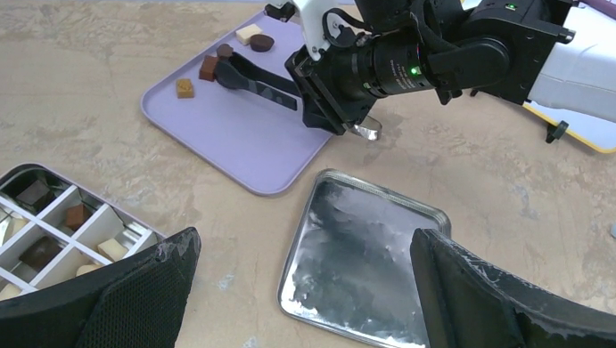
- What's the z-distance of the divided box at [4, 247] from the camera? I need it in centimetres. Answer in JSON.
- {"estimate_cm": 33.7}
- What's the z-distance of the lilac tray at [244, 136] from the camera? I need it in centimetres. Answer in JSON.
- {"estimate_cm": 50.1}
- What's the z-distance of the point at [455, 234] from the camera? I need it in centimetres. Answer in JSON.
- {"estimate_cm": 48.8}
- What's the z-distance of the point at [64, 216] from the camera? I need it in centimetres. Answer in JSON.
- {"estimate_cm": 37.3}
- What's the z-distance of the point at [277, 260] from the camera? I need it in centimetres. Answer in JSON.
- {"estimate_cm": 42.8}
